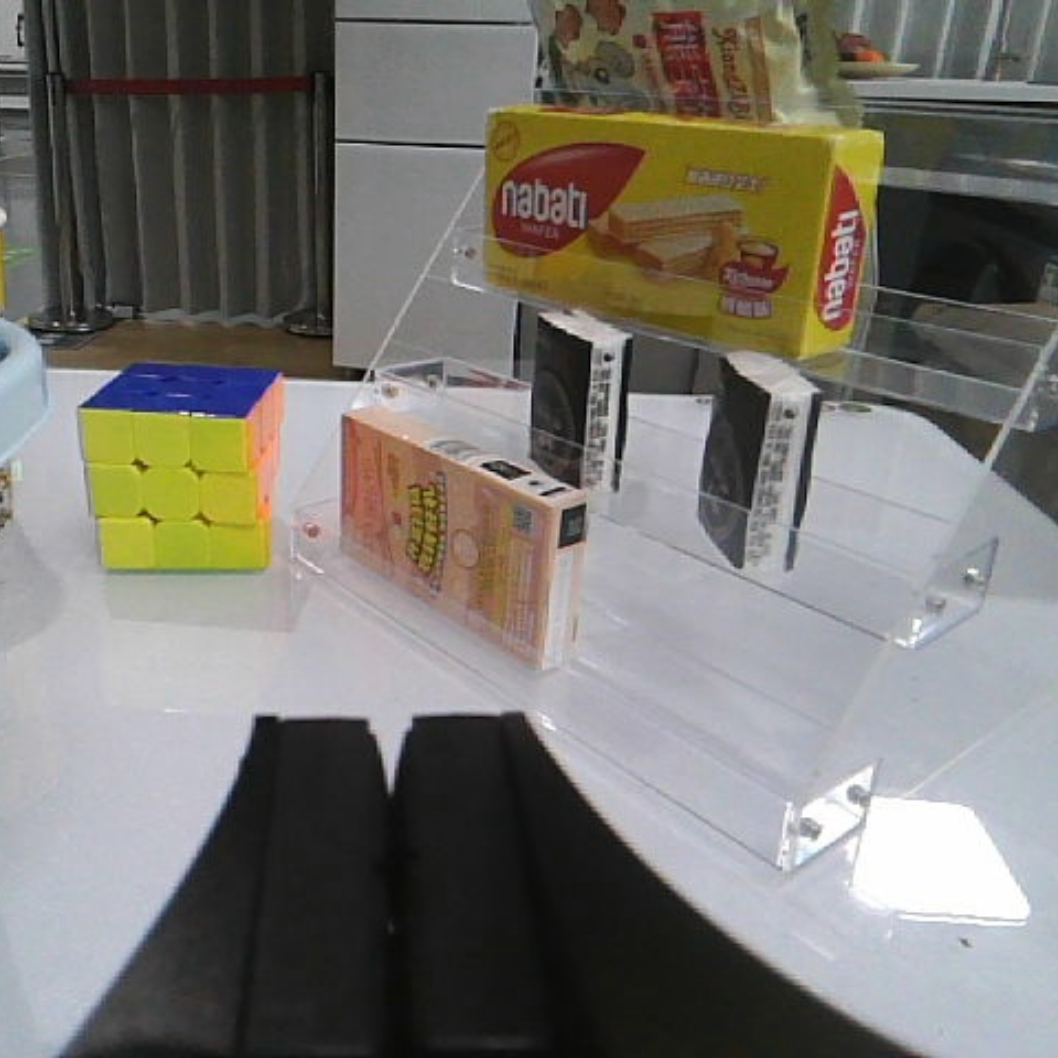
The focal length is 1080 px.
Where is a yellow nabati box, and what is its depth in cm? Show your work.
Position in the image: (708, 230)
Edge pixels: (672, 330), (686, 119)
Apparent size = sqrt((686 - 672)^2 + (330 - 119)^2) = 211 px
Actual size: about 9.1 cm
Distance = focal length * actual size / apparent size = 1080 * 9.1 / 211 = 46.6 cm
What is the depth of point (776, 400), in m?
0.40
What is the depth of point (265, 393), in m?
0.58
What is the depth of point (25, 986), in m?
0.33
